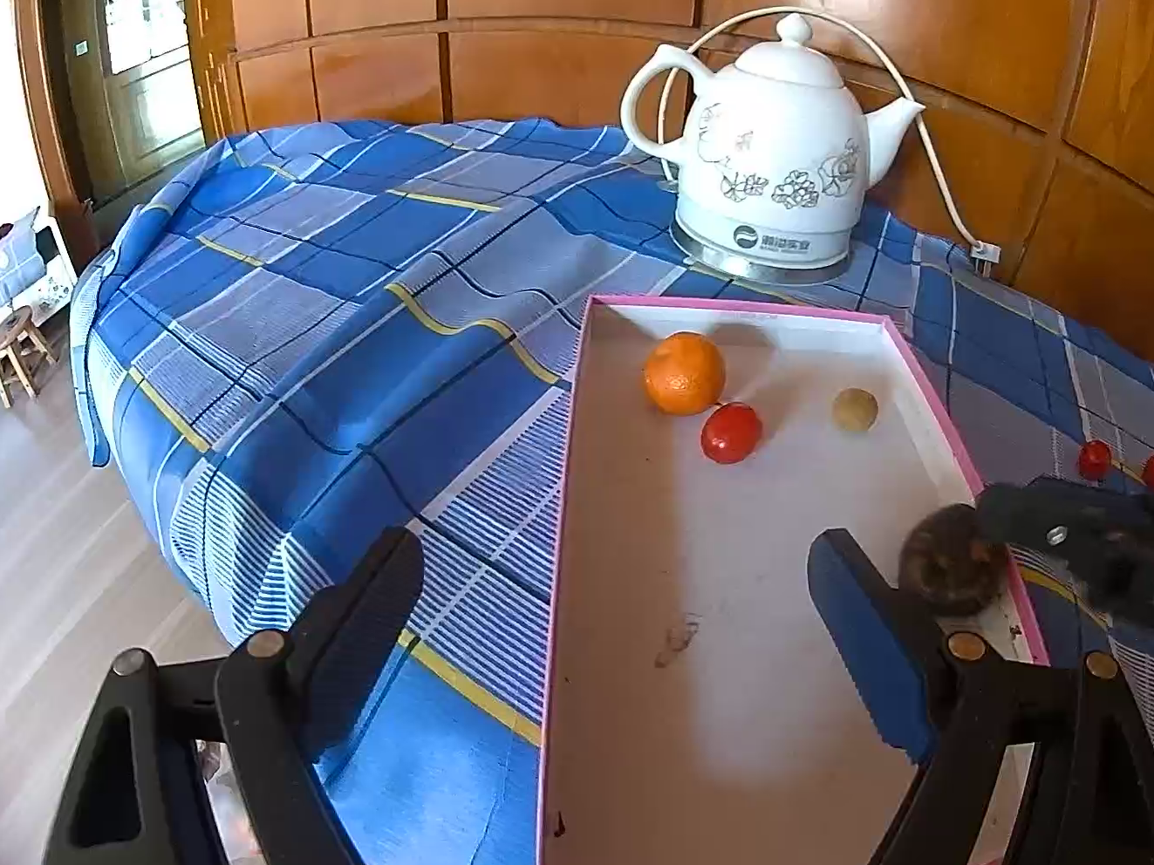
width check, the orange fruit located at (685, 371) vs 93 mm: is it wider
(yes/no)
no
The white tray located at (728, 773) and the orange fruit located at (685, 371): which one is nearer to the camera?
Closer: the white tray
need width of the small red tomato located at (733, 430)
No need to be exact.
31 mm wide.
